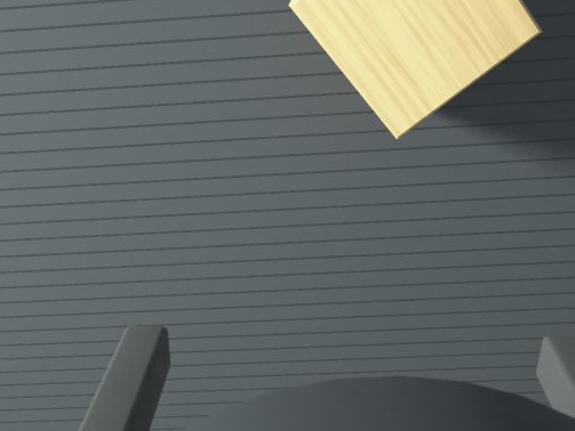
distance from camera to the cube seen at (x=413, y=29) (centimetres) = 21.3
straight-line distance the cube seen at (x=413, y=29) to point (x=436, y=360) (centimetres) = 18.8
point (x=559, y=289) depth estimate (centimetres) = 31.5
